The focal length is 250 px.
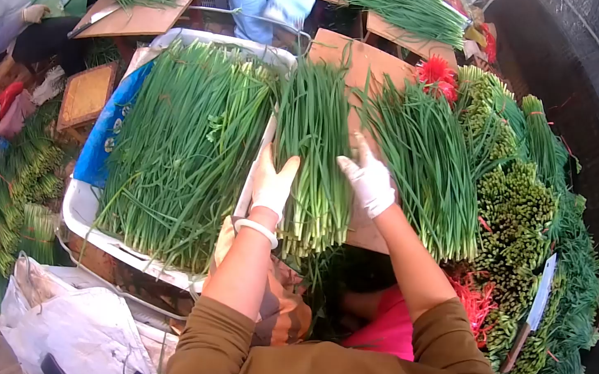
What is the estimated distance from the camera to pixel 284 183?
16.50 inches

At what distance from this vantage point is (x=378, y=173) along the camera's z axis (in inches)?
16.60

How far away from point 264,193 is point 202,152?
287mm

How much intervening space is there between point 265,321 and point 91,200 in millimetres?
543

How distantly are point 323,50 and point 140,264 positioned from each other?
69.0cm

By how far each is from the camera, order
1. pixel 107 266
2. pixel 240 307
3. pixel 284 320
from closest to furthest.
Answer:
1. pixel 240 307
2. pixel 284 320
3. pixel 107 266

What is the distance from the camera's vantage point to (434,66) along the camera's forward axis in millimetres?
612

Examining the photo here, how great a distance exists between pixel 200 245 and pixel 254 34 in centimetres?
80.8

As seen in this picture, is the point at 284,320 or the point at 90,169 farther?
the point at 90,169

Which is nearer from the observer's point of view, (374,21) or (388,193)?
(388,193)

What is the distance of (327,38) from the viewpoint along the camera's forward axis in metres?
0.631

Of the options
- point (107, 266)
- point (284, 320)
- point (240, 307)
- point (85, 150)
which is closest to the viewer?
point (240, 307)

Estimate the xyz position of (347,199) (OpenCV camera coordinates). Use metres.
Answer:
(0.089, 0.024, 0.468)

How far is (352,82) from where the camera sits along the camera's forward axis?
1.945 feet

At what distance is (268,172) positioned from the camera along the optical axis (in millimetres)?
423

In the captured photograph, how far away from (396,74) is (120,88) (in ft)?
2.553

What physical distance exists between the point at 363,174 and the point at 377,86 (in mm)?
333

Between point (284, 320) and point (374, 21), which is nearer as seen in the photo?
point (284, 320)

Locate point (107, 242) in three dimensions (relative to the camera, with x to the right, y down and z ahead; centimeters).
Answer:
(-43.1, 13.0, 44.2)

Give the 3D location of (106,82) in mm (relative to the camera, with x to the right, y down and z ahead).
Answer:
(-630, -347, 597)

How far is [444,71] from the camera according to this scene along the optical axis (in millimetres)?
612

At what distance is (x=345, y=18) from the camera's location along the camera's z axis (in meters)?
1.129

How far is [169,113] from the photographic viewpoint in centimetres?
58.8
